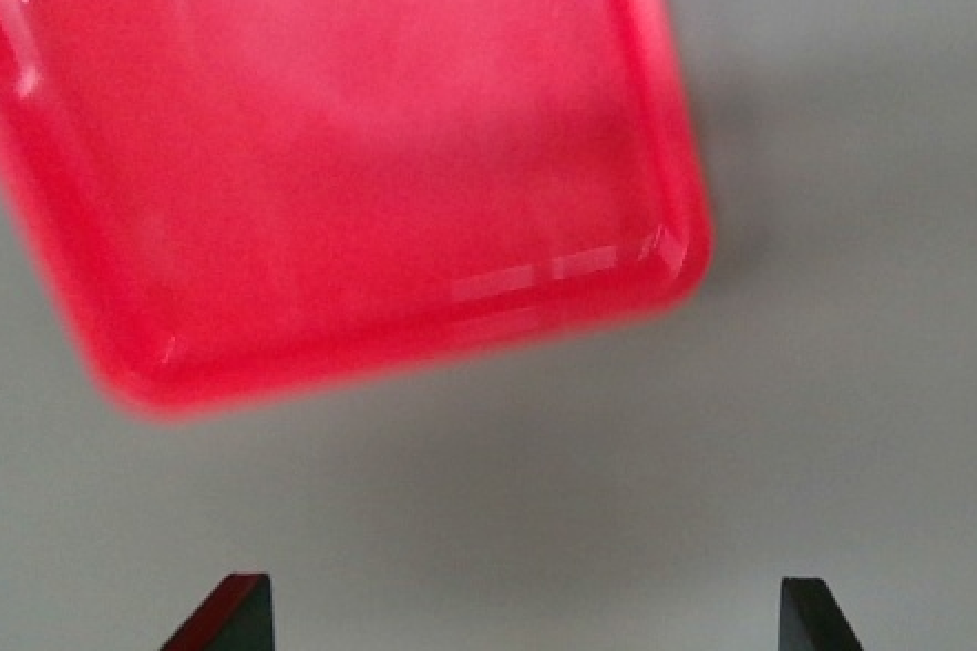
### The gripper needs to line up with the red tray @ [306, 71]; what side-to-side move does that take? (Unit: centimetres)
12.6 centimetres to the left

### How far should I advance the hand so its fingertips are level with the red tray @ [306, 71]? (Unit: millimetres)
around 271 millimetres

